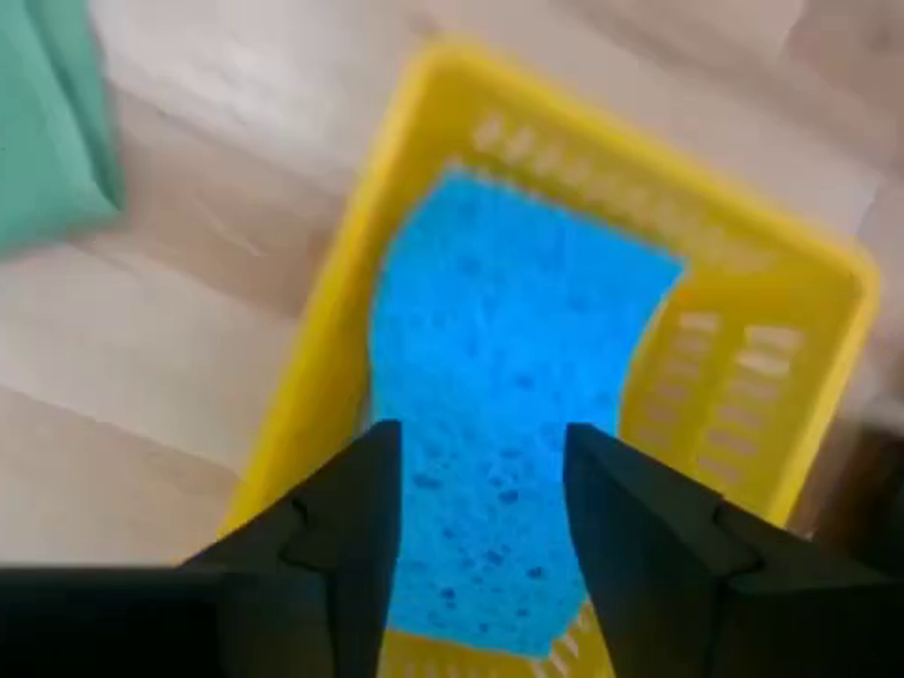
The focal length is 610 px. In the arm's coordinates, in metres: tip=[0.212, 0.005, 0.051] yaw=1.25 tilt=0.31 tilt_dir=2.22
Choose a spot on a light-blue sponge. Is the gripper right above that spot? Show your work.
Light-blue sponge: at (522, 290)
Spot straight below the gripper: (460, 420)
Gap right in the picture: about 0.013 m
Gap up in the picture: about 0.027 m
Picture right, in the arm's axes = (cos(yaw), sin(yaw)) = (cos(1.25), sin(1.25)) = (0.315, 0.949)
Picture up, in the arm's axes = (-sin(yaw), cos(yaw)) = (-0.949, 0.315)
Move = gap right * picture right + gap up * picture up = 0.013 * (0.315, 0.949) + 0.027 * (-0.949, 0.315) = (-0.022, 0.021) m
New position = tip + move = (0.212, 0.005) + (-0.022, 0.021) = (0.190, 0.026) m
Distance to move = sqrt((-0.022)^2 + 0.021^2) = 0.030 m
Lined up (within 0.02 m)? 0.030 >= 0.02, so no
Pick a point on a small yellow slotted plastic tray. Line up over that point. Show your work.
Small yellow slotted plastic tray: at (748, 351)
Spot straight below the gripper: (460, 420)
Gap right in the picture: about 0.078 m
Gap up in the picture: about 0.012 m
Picture right, in the arm's axes = (cos(yaw), sin(yaw)) = (cos(1.25), sin(1.25)) = (0.315, 0.949)
Picture up, in the arm's axes = (-sin(yaw), cos(yaw)) = (-0.949, 0.315)
Move = gap right * picture right + gap up * picture up = 0.078 * (0.315, 0.949) + 0.012 * (-0.949, 0.315) = (0.013, 0.078) m
New position = tip + move = (0.212, 0.005) + (0.013, 0.078) = (0.225, 0.083) m
Distance to move = sqrt(0.013^2 + 0.078^2) = 0.079 m
Lined up before the move (within 0.02 m)? 0.079 >= 0.02, so no
